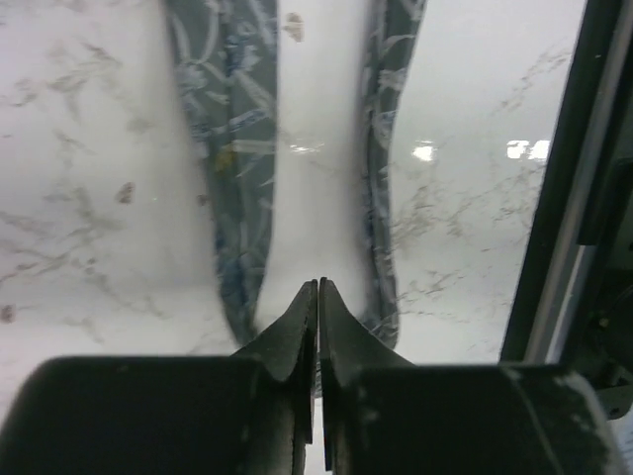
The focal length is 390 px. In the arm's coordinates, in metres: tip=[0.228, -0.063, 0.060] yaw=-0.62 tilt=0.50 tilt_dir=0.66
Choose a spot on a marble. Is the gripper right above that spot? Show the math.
Marble: at (106, 223)
Where the gripper would land: (302, 233)
Error right in the picture ≈ -0.091 m
Error up in the picture ≈ 0.014 m
Picture right, in the arm's axes = (cos(yaw), sin(yaw)) = (cos(-0.62), sin(-0.62)) = (0.814, -0.581)
Picture up, in the arm's axes = (-sin(yaw), cos(yaw)) = (0.581, 0.814)
Move = error right * picture right + error up * picture up = -0.091 * (0.814, -0.581) + 0.014 * (0.581, 0.814) = (-0.066, 0.064) m
Goal = tip + move = (0.228, -0.063) + (-0.066, 0.064) = (0.162, 0.001) m
Length of the move = sqrt((-0.066)^2 + 0.064^2) = 0.092 m
Lined up (within 0.02 m)? 0.092 >= 0.02, so no
